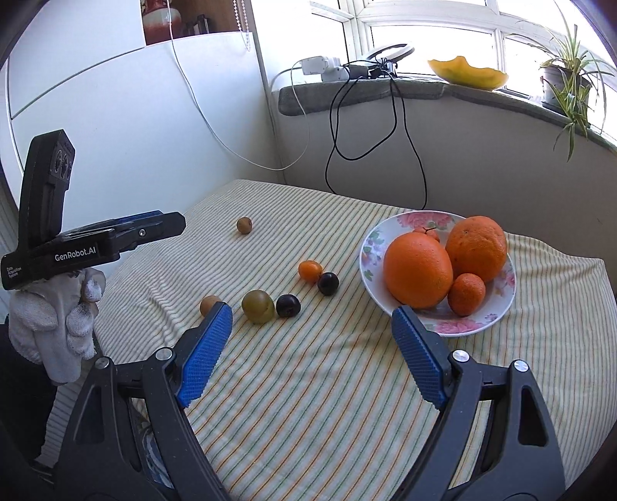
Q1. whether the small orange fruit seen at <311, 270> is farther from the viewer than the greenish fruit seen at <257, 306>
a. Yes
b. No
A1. a

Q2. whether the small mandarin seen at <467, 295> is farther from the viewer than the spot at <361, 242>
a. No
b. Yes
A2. a

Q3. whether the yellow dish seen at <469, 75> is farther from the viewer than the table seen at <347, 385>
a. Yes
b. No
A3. a

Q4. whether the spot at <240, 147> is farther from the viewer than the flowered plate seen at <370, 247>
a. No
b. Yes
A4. b

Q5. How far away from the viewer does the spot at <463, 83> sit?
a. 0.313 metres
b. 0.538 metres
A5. a

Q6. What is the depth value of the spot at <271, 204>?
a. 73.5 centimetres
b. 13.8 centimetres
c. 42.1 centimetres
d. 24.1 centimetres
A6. c

